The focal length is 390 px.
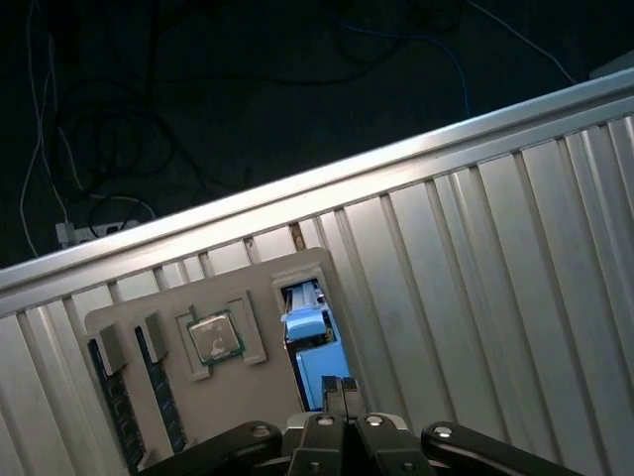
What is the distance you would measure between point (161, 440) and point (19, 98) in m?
1.233

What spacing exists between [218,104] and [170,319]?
960 mm

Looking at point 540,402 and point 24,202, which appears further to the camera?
point 24,202

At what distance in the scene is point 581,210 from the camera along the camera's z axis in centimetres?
33.7

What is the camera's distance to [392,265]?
0.333 metres

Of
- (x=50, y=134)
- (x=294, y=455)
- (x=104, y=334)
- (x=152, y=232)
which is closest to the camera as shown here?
(x=294, y=455)

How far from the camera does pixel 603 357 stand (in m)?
0.343

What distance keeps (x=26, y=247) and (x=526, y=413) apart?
1322 mm

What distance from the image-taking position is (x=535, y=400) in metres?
0.343

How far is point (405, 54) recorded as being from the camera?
1155mm

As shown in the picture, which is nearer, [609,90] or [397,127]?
[609,90]

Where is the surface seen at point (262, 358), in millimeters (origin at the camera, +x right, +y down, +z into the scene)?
(-44, 92, 313)

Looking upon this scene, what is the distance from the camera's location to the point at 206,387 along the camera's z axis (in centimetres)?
32.3

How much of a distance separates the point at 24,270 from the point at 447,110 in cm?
113.7

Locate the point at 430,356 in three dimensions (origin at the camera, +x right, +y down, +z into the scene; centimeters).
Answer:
(9.8, 9.8, 33.8)

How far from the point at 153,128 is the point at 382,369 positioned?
1.057m

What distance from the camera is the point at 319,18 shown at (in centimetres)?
113.8

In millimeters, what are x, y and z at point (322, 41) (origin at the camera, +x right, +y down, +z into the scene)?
(16, -593, 1142)

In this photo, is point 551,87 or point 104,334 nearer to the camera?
point 104,334

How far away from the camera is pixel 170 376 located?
322 mm

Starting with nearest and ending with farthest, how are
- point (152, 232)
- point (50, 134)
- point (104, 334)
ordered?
point (104, 334)
point (152, 232)
point (50, 134)

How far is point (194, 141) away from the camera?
113.9 centimetres
